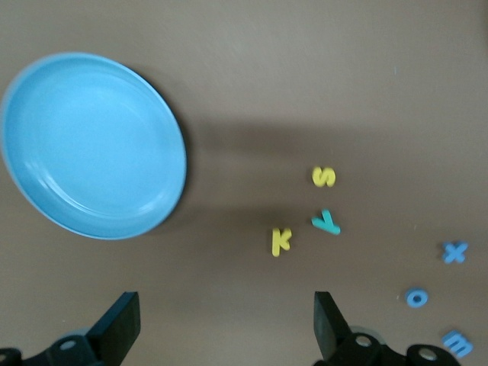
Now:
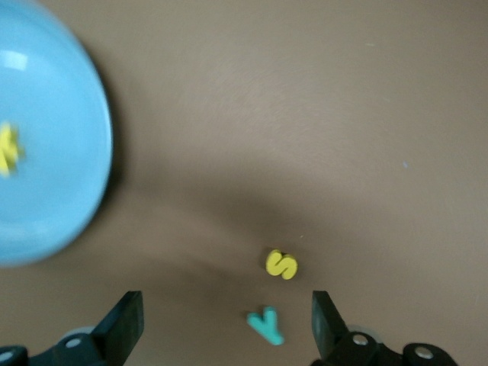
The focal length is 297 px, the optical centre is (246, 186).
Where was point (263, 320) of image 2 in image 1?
[323, 220]
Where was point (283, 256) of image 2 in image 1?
[323, 170]
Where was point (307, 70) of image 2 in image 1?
[298, 24]
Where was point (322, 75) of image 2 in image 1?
[310, 23]
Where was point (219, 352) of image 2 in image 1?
[299, 252]
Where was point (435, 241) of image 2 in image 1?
[436, 120]
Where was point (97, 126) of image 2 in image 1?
[164, 123]
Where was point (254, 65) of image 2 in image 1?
[256, 36]
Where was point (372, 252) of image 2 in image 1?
[389, 144]
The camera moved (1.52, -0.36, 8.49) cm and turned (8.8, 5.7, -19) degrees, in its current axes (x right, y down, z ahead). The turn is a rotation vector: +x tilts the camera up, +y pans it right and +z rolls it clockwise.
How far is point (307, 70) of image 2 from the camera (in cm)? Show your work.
In image 1: (298, 24)
Lens distortion: small
Corrected for the turn = (298, 24) rotated by (-8.8, -5.7, 19) degrees = (305, 99)
Shift in y = 99 - 70 = 29 px
Pixels from centre = 99 - 186 = -87 px
Depth = (focal length * move down - pixels from centre * move ahead) / shift = (297 * (-0.36) - (-87) * 8.49) / 29 = (-106.92 - (-738.63)) / 29 = 631.71 / 29 = 21.8 cm
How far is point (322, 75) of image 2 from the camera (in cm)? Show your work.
In image 1: (310, 23)
Lens distortion: small
Corrected for the turn = (310, 23) rotated by (-8.8, -5.7, 19) degrees = (315, 102)
Shift in y = 102 - 75 = 27 px
Pixels from centre = 102 - 186 = -84 px
Depth = (focal length * move down - pixels from centre * move ahead) / shift = (297 * (-0.36) - (-84) * 8.49) / 27 = (-106.92 - (-713.16)) / 27 = 606.24 / 27 = 22.5 cm
